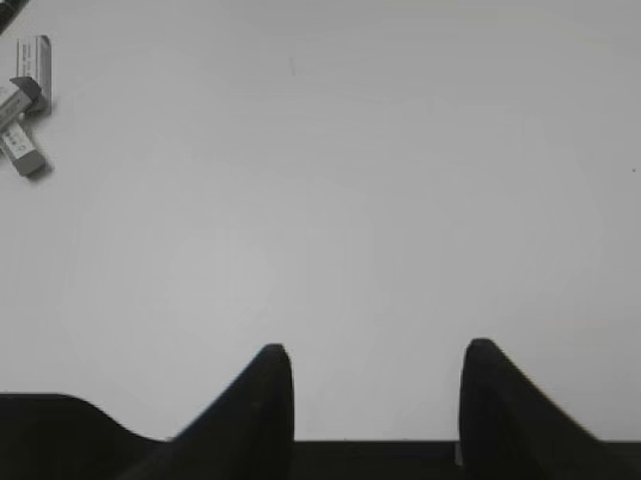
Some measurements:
Only counting the approach direction, the eraser seen at (32, 48) is forward of the fingertip plane by 31 cm.
To line up with the eraser seen at (32, 48), the gripper must shift left.
